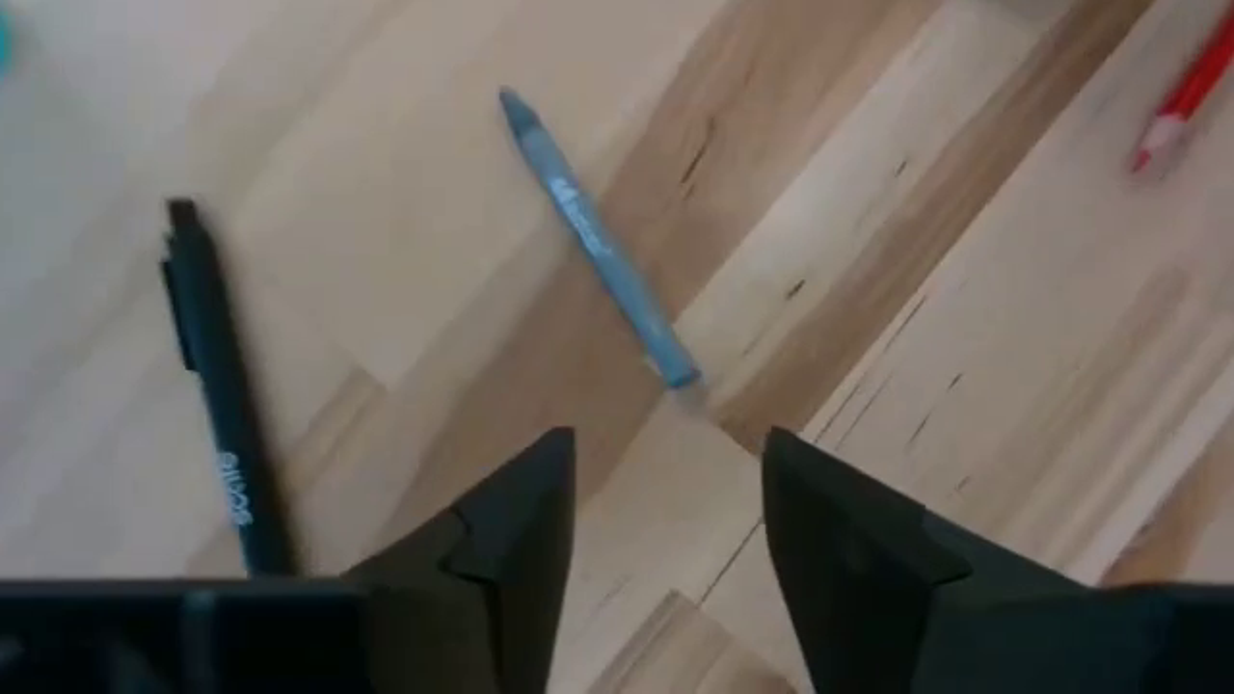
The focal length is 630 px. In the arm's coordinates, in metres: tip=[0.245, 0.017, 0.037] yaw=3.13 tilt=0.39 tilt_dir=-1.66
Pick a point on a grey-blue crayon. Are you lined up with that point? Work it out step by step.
Grey-blue crayon: at (600, 243)
Going straight down, the gripper lands at: (653, 432)
Offset right in the image: about -0.015 m
Offset up in the image: about 0.050 m
Image right, in the arm's axes = (cos(yaw), sin(yaw)) = (cos(3.13), sin(3.13)) = (-1.000, 0.012)
Image up, in the arm's axes = (-sin(yaw), cos(yaw)) = (-0.012, -1.000)
Move = offset right * image right + offset up * image up = -0.015 * (-1.000, 0.012) + 0.050 * (-0.012, -1.000) = (0.014, -0.050) m
Goal = tip + move = (0.245, 0.017) + (0.014, -0.050) = (0.259, -0.033) m
Length of the move = sqrt(0.014^2 + (-0.050)^2) = 0.052 m
Lined up (within 0.02 m)? 0.052 >= 0.02, so no
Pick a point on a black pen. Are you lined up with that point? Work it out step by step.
Black pen: at (220, 417)
Going straight down, the gripper lands at: (653, 432)
Offset right in the image: about -0.110 m
Offset up in the image: about 0.005 m
Image right, in the arm's axes = (cos(yaw), sin(yaw)) = (cos(3.13), sin(3.13)) = (-1.000, 0.012)
Image up, in the arm's axes = (-sin(yaw), cos(yaw)) = (-0.012, -1.000)
Move = offset right * image right + offset up * image up = -0.110 * (-1.000, 0.012) + 0.005 * (-0.012, -1.000) = (0.110, -0.006) m
Goal = tip + move = (0.245, 0.017) + (0.110, -0.006) = (0.355, 0.011) m
Length of the move = sqrt(0.110^2 + (-0.006)^2) = 0.110 m
Lined up (within 0.02 m)? 0.110 >= 0.02, so no
